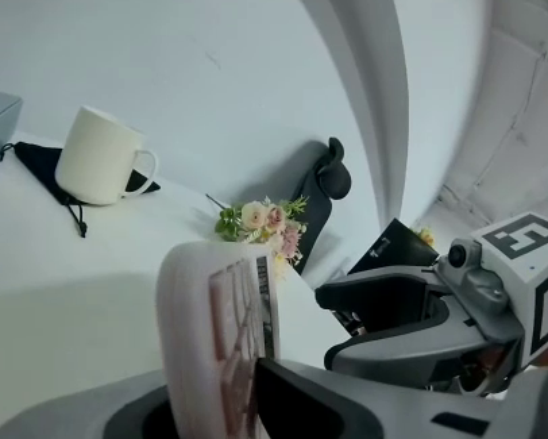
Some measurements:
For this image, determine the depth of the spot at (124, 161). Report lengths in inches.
7.5
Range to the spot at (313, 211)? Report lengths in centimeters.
82.4
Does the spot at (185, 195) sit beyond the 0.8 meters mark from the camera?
nope
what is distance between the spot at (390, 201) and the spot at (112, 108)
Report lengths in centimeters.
211.4
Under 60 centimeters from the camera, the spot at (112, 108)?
yep
